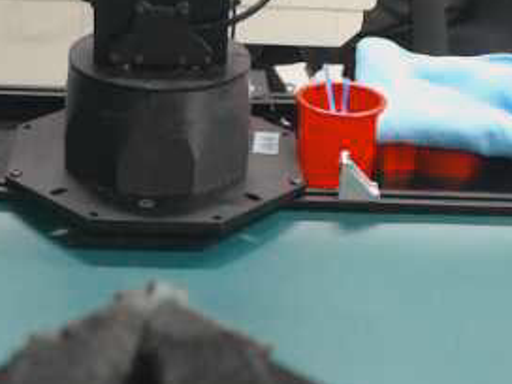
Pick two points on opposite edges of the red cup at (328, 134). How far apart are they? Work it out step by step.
Actual size ≈ 5.3 cm
Endpoints: (297, 135), (374, 133)
Size in the image = √((374 - 297)² + (135 - 133)²) = 77 px
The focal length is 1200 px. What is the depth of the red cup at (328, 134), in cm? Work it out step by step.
Distance from the camera = focal length × actual size / size in the image = 1200 × 5.3 / 77 = 82.6 cm
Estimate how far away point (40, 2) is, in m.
1.196
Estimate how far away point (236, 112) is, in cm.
73.3
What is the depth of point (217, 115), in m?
0.719
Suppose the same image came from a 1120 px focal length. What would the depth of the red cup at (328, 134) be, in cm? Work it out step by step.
Distance from the camera = focal length × actual size / size in the image = 1120 × 5.3 / 77 = 77.1 cm
